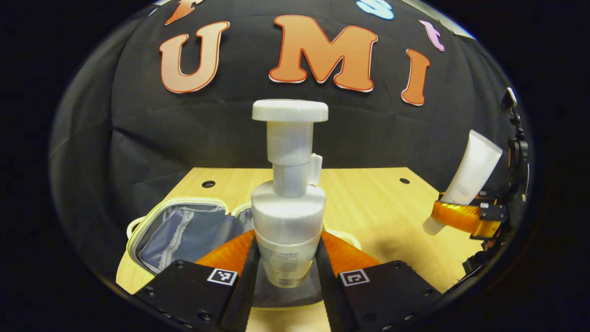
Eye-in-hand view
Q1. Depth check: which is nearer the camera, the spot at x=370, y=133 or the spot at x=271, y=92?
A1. the spot at x=271, y=92

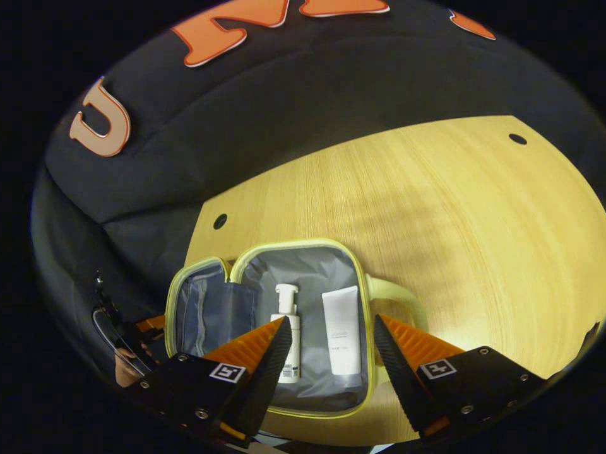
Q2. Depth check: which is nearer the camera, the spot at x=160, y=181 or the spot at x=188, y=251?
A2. the spot at x=160, y=181

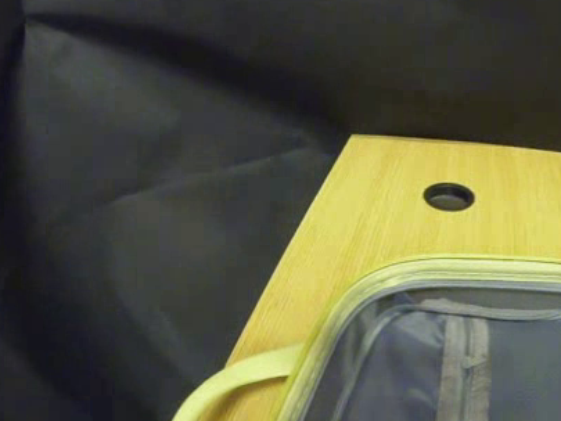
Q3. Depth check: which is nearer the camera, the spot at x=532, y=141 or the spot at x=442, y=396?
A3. the spot at x=442, y=396

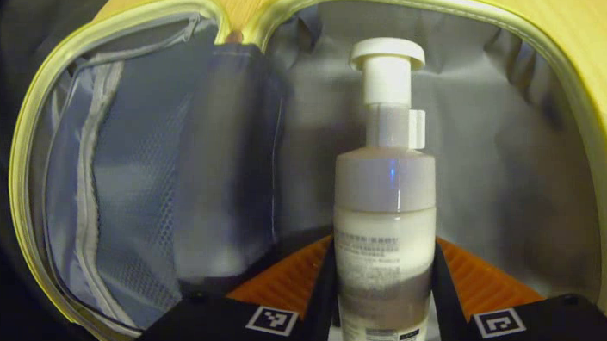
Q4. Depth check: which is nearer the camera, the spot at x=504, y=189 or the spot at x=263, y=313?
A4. the spot at x=263, y=313

